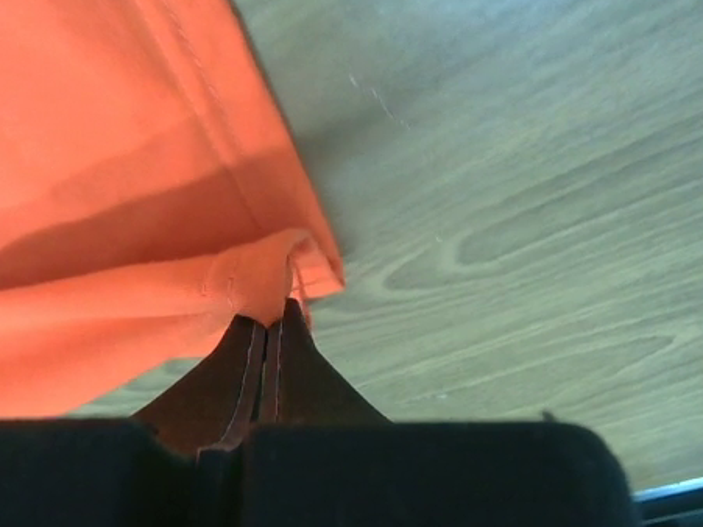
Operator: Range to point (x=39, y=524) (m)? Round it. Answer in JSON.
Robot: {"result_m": 0.03}
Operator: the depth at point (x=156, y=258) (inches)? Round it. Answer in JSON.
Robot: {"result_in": 7}
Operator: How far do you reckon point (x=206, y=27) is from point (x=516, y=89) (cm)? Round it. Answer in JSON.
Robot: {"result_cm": 8}
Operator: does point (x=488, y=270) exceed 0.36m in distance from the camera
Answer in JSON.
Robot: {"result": false}
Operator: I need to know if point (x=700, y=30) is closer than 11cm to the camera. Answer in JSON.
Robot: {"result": false}
